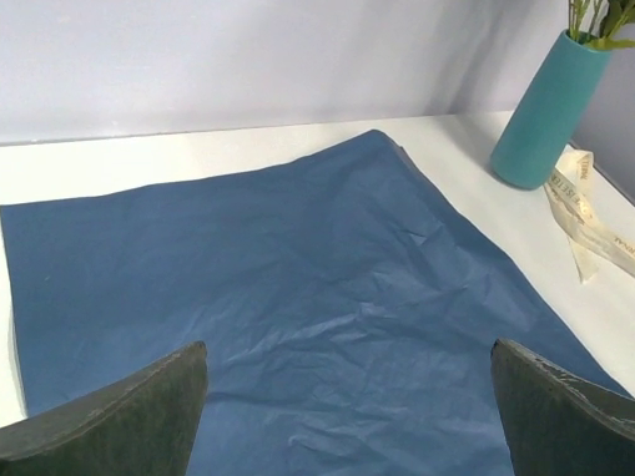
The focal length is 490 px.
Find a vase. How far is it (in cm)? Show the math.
Location: (548, 114)
Endpoints: (510, 183), (585, 47)
Size in pixels = √((585 - 510)² + (183 - 47)²) = 155 px
Actual size ≈ 20.9 cm
Distance = focal length × actual size / size in pixels = 490 × 20.9 / 155 = 66.1 cm
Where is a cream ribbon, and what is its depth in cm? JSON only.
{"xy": [568, 188], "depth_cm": 76.8}
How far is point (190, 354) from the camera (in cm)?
13.5
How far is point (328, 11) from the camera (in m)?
0.66
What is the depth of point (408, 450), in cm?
45.7
